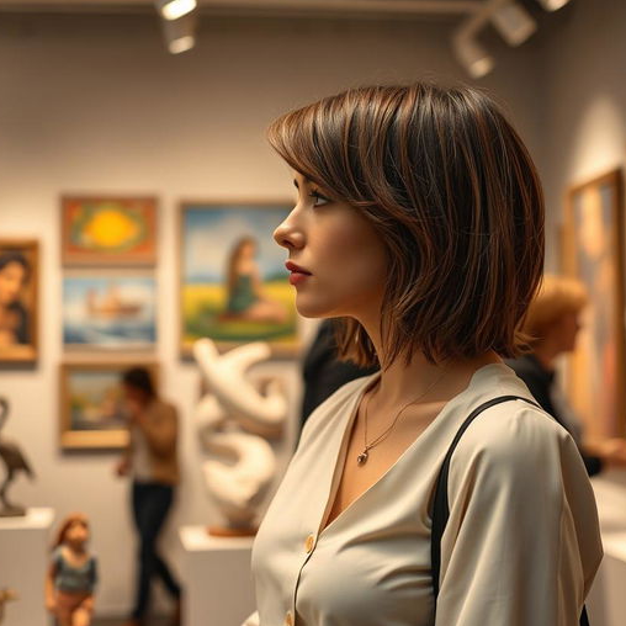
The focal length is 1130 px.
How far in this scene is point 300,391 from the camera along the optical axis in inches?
310

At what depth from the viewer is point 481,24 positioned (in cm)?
729

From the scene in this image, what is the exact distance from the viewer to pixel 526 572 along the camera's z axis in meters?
1.25

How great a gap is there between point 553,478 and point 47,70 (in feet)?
23.1

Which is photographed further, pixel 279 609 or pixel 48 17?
pixel 48 17

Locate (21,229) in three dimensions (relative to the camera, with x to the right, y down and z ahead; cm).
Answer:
(-197, -56, 772)

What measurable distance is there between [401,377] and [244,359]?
10.9 ft

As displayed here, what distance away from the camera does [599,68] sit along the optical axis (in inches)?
264

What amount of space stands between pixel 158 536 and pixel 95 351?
1328mm

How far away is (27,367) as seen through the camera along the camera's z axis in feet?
25.2

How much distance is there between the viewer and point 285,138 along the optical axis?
1.51 m

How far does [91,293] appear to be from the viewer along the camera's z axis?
7.75 metres

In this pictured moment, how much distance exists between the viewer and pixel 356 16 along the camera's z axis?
25.9ft

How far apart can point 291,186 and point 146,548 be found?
2.62 meters

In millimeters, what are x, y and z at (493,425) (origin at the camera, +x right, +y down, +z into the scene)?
(206, 129, 1284)

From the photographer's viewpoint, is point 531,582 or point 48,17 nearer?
point 531,582

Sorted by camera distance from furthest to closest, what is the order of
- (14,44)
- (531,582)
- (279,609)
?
(14,44) > (279,609) > (531,582)

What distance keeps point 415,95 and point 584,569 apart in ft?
2.08

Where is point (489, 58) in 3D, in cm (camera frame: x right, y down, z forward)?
(123, -178, 793)

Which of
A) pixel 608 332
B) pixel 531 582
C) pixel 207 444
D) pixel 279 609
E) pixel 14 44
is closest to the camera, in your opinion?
pixel 531 582

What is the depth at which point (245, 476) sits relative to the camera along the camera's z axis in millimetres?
4697

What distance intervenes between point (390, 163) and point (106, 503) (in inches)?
259

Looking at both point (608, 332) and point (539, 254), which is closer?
point (539, 254)
